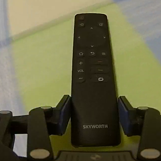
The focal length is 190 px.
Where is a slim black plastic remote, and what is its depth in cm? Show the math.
Location: (93, 69)
Edge pixels: (71, 80), (115, 80)
Size in the image = 115 - 71 = 44 px
Physical size ~ 3.8 cm
Depth = focal length * physical size / size in the image = 190 * 3.8 / 44 = 16.4 cm
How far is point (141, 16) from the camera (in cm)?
23.6
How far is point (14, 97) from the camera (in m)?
0.188
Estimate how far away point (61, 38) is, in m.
0.225
